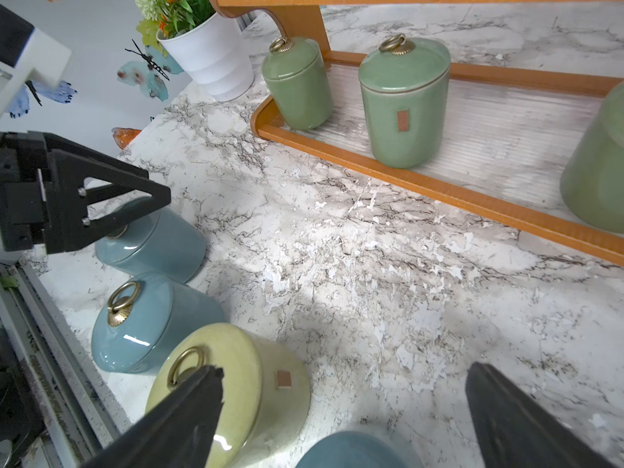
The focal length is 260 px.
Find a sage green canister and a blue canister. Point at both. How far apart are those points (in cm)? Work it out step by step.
Sage green canister: pixel (405, 72), depth ~ 21.3 cm
Blue canister: pixel (155, 309), depth ~ 20.4 cm
Gap across the image ~ 26.5 cm
Depth gap = 21.3 - 20.4 = 0.9 cm
Straight-line distance = sqrt(gap across the image**2 + depth gap**2) = sqrt(26.5**2 + 0.9**2) = 26.5 cm
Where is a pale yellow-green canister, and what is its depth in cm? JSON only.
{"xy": [267, 381], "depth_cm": 15.8}
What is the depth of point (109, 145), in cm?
55.7
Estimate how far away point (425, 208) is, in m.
0.272
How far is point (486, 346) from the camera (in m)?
0.201
